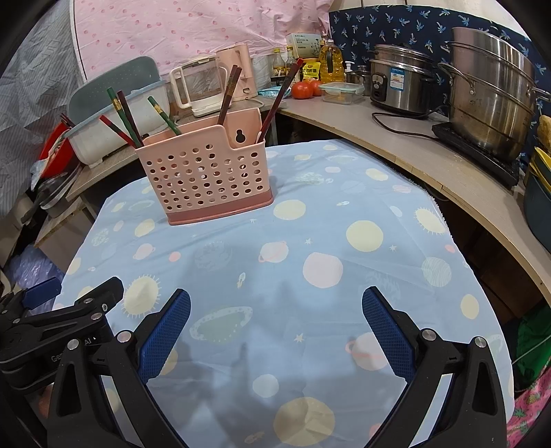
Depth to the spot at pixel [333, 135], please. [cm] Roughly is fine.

about 54 cm

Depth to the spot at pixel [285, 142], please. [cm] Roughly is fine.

about 85 cm

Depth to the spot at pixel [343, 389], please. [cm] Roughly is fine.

about 15 cm

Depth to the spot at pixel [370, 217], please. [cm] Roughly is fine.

about 30 cm

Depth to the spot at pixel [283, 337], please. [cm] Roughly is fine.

about 19 cm

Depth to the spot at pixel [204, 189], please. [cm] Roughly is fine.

about 30 cm

